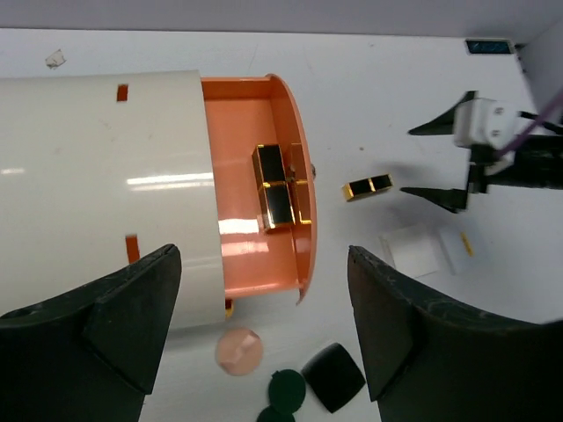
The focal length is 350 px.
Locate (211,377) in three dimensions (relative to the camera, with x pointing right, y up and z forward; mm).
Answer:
(-79, -205, 431)

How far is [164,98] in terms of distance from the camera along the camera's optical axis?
24.5 centimetres

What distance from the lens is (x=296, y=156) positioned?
0.895ft

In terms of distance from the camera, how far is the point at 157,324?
0.121 metres

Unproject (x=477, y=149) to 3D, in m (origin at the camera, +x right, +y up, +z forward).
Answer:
(0.184, 0.059, 0.311)

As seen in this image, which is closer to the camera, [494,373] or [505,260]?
[494,373]

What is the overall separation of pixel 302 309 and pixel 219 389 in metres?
0.146

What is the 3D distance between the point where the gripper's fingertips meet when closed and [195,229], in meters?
0.091

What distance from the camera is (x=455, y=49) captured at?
2.145 feet

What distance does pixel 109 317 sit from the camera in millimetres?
87

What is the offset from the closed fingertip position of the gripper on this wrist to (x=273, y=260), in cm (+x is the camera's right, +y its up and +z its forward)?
(0.4, -2.3, 14.9)

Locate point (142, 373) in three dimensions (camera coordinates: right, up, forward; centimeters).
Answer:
(-4.2, -5.0, 10.9)

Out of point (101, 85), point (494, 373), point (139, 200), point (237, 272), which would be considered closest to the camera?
point (494, 373)

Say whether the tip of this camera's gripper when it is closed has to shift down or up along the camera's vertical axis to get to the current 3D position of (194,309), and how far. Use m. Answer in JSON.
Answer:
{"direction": "down", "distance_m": 0.053}

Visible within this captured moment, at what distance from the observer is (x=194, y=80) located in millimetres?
262

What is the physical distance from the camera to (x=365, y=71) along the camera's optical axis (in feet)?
1.953

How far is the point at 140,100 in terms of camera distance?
240 millimetres

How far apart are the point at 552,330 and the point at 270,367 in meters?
0.450

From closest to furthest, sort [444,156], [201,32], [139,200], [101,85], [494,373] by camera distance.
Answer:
[494,373]
[139,200]
[101,85]
[201,32]
[444,156]

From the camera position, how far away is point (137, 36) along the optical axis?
0.519 metres

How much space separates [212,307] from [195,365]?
219 millimetres

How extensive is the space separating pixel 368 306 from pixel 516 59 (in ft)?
2.636

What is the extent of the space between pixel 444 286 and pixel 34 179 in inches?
21.13

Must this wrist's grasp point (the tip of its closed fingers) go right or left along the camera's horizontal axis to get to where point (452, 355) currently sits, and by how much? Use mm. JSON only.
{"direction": "right", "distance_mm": 37}

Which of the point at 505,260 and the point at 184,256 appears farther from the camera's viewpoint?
the point at 505,260

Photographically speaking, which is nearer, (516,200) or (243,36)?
(243,36)

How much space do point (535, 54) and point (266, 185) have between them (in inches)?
29.57
